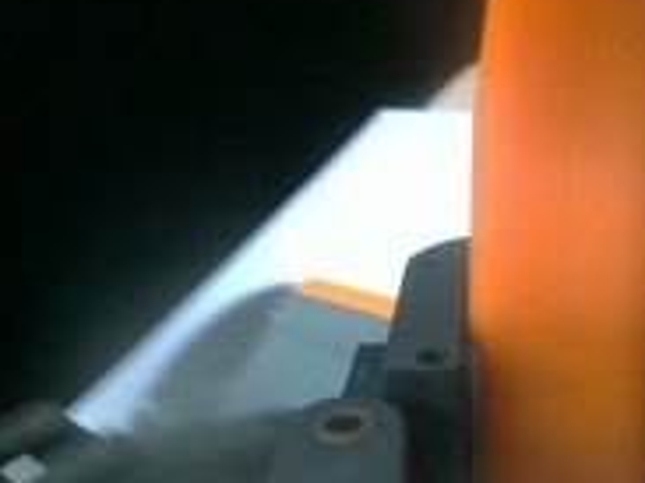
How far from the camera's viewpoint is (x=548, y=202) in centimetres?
7.6

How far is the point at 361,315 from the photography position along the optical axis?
15.48 inches

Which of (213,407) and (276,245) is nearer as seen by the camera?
(213,407)

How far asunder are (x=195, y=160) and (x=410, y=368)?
0.783 metres

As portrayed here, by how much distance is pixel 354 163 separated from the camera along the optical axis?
0.545 metres

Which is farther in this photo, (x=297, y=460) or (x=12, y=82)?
(x=12, y=82)

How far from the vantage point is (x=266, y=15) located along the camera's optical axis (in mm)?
888

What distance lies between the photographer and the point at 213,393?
0.409m

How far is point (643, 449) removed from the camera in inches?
3.16

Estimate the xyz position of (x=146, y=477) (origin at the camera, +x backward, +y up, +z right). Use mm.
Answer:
(-155, -45, -33)

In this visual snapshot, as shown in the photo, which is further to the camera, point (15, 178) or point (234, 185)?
point (234, 185)

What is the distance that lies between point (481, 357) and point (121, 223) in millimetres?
745

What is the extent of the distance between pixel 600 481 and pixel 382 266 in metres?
0.352

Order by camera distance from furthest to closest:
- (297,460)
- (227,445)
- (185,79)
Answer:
(185,79) > (227,445) > (297,460)

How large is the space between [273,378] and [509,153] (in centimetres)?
33.4

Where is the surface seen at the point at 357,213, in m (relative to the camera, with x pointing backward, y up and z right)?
(-0.489, 0.018, 0.024)

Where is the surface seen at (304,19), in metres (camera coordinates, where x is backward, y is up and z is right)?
(-0.919, 0.258, -0.017)

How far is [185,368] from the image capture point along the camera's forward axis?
0.415 m

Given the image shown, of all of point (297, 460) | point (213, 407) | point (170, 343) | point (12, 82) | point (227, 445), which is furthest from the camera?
point (12, 82)

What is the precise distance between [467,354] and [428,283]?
1.5 cm

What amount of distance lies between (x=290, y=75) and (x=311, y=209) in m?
0.419

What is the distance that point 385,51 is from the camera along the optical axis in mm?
997

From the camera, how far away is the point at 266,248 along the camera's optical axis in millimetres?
517
